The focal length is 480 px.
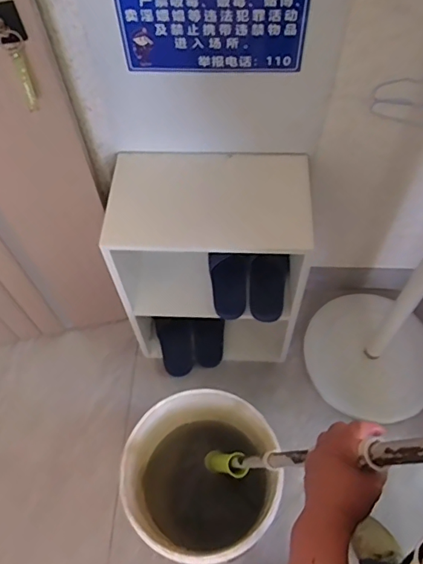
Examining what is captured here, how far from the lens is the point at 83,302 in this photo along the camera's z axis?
1355mm

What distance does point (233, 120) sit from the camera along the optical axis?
93.8 centimetres

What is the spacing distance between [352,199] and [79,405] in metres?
0.956

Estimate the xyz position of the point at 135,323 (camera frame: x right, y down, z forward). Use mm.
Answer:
(-187, 100, 1197)

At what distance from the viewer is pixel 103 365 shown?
1466 millimetres

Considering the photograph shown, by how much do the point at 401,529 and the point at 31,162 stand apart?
3.736ft

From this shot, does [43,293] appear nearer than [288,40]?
No

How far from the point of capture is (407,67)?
86.9cm

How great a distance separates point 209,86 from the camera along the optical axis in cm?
85.6

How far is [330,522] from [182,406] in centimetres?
56.6

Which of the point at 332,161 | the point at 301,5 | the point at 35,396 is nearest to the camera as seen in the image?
the point at 301,5

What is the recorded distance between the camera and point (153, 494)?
1.123m

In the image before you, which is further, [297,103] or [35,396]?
[35,396]

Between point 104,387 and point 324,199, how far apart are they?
32.67 inches

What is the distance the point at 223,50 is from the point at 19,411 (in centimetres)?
112.5

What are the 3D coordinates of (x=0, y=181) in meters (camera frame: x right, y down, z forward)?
(-0.397, -0.191, 0.898)

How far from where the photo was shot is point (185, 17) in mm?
735

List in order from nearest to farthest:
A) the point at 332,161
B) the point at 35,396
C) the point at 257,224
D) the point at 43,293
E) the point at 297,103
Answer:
the point at 297,103
the point at 332,161
the point at 257,224
the point at 43,293
the point at 35,396

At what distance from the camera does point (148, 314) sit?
116.4 centimetres

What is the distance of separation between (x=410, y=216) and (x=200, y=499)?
860mm

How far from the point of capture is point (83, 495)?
129.7 centimetres

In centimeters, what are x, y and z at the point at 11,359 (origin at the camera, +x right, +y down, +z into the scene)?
(-60.7, 23.2, 147.5)

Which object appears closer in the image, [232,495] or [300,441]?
[232,495]
